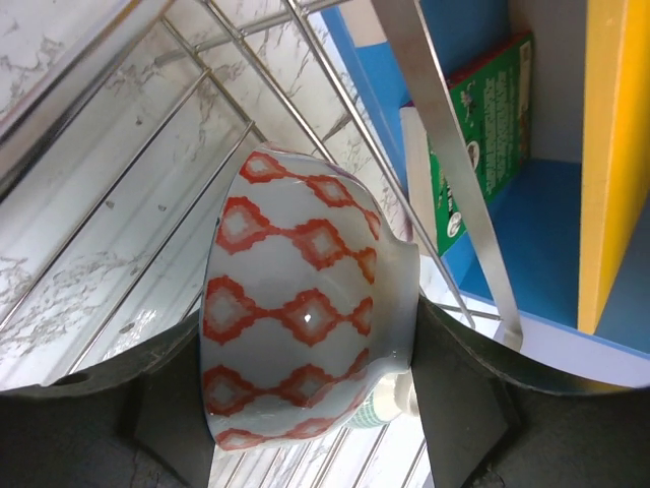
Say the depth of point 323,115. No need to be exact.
The camera is 24 centimetres from point 323,115.
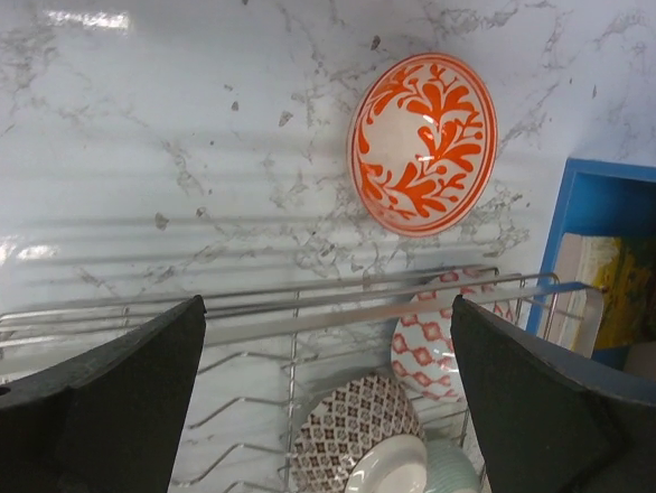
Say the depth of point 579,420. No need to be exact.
The camera is 7 centimetres from point 579,420.
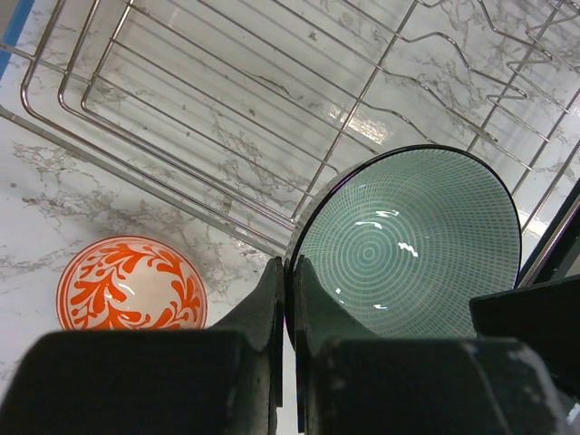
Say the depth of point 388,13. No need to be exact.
The camera is 31 centimetres from point 388,13.
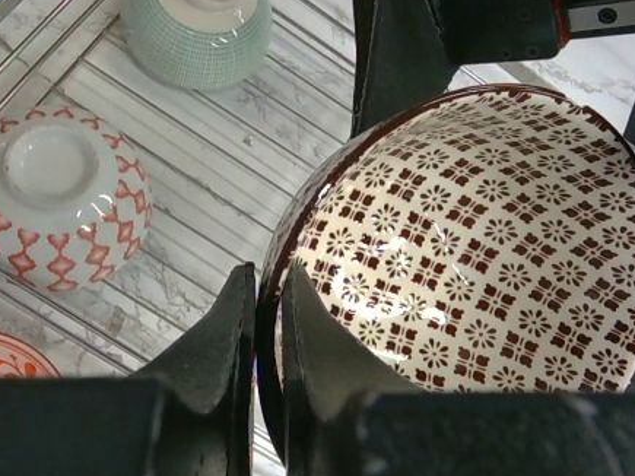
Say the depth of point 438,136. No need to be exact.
The camera is 15 centimetres from point 438,136.
